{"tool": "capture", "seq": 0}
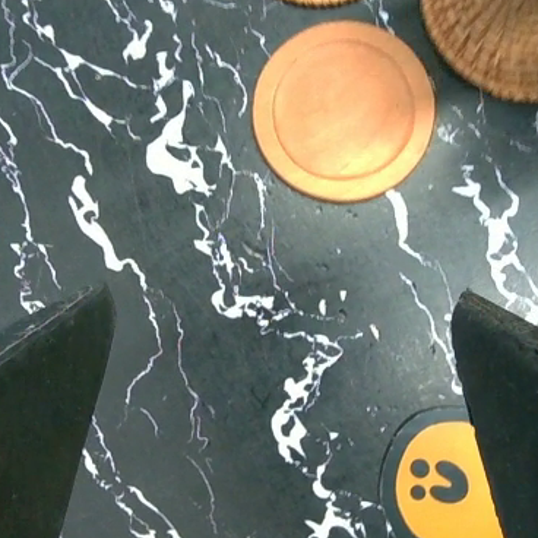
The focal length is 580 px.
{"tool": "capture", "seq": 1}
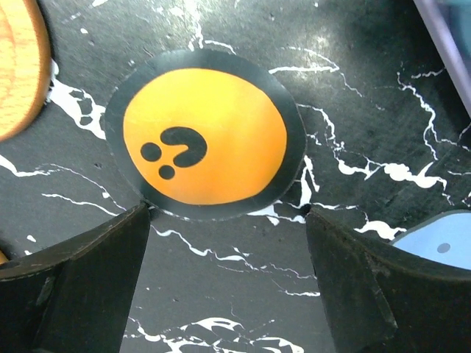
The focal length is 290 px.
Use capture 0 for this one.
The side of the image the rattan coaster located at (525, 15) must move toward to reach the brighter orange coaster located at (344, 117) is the left.
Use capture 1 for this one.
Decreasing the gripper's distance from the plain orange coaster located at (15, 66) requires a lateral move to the left.
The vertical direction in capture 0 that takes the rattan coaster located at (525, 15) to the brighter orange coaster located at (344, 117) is down.
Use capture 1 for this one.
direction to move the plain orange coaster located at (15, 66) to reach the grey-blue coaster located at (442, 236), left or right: right
